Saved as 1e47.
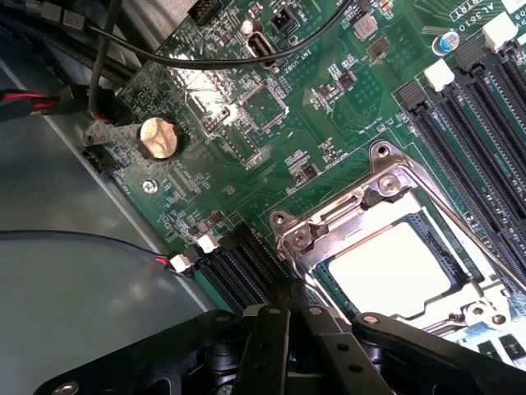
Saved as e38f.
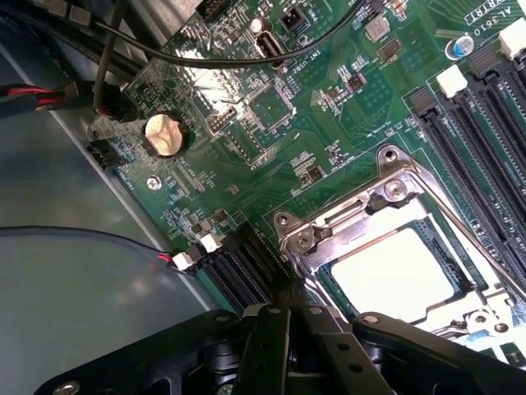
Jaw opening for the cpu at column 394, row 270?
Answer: 4.3 centimetres
